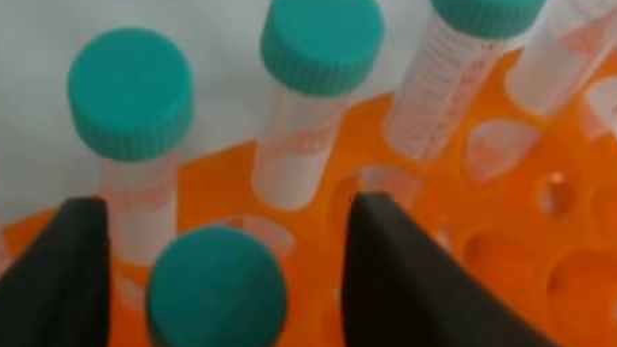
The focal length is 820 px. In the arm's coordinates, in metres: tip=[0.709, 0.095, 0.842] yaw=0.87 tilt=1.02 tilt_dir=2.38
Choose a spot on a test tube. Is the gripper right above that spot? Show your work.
Test tube: pixel (217, 311)
Spot straight below the gripper: (229, 255)
Offset right in the picture ≈ -0.004 m
Offset up in the picture ≈ -0.012 m
Picture right, in the arm's axes = (cos(yaw), sin(yaw)) = (cos(0.87), sin(0.87)) = (0.645, 0.764)
Picture up, in the arm's axes = (-sin(yaw), cos(yaw)) = (-0.764, 0.645)
Move = offset right × picture right + offset up × picture up = -0.004 × (0.645, 0.764) + (-0.012) × (-0.764, 0.645) = (0.007, -0.011) m
New position = tip + move = (0.709, 0.095) + (0.007, -0.011) = (0.716, 0.084) m
Distance to move = √(0.007² + (-0.011)²) = 0.013 m
Lined up (within 0.02 m)? 0.013 < 0.02, so yes
